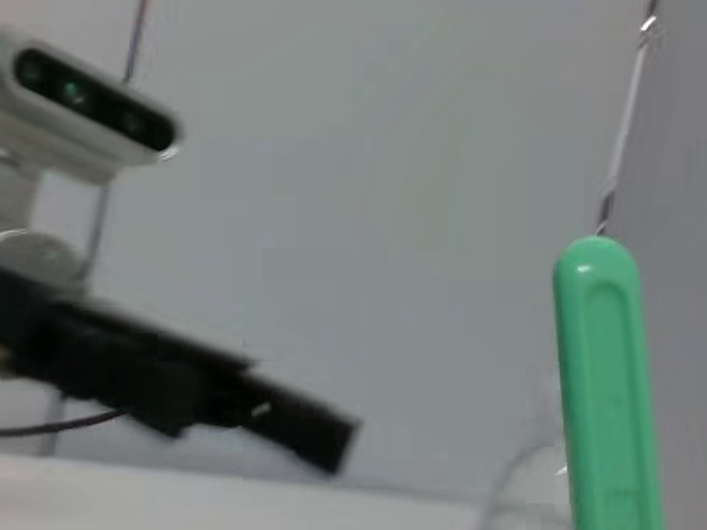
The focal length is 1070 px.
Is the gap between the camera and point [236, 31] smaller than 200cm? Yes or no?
Yes.
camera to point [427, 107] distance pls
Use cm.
84.4cm.
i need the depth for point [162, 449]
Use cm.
83.3cm.
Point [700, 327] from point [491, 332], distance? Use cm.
18.2cm.
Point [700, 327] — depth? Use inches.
29.8in.
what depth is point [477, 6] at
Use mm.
840mm.
